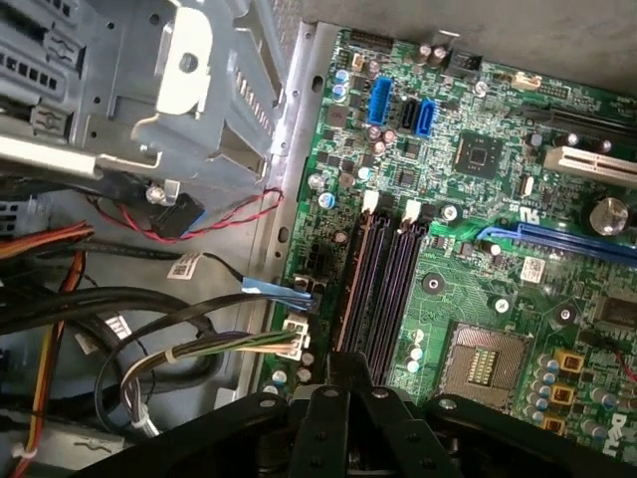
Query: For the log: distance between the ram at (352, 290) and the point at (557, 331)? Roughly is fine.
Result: 118 millimetres
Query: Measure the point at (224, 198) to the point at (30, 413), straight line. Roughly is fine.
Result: 133 millimetres
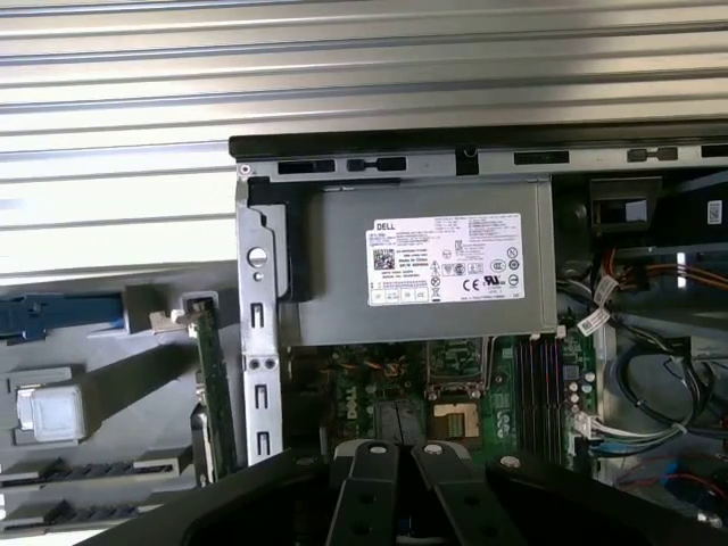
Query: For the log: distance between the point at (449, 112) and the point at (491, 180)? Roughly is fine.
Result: 177 millimetres
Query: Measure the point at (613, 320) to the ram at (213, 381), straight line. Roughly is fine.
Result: 303 millimetres
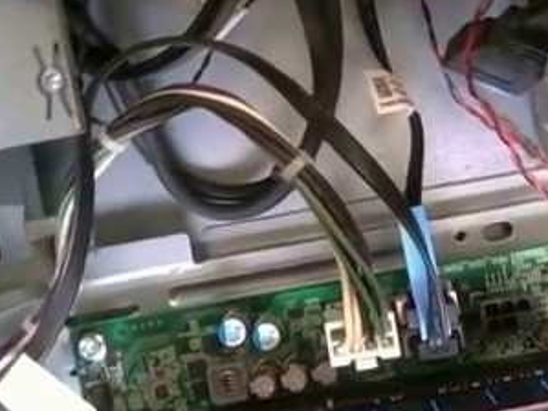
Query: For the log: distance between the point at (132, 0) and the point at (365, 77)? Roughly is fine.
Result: 73 millimetres
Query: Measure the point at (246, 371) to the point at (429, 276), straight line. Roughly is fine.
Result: 62 millimetres
